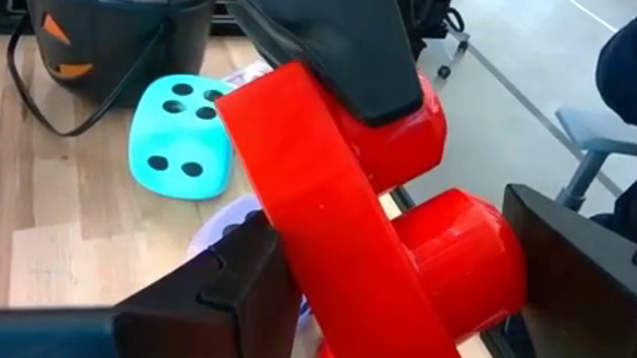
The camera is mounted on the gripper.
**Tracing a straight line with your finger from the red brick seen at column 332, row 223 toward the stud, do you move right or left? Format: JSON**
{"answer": "right"}

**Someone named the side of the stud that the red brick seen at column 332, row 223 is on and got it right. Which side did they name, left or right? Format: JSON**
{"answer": "left"}

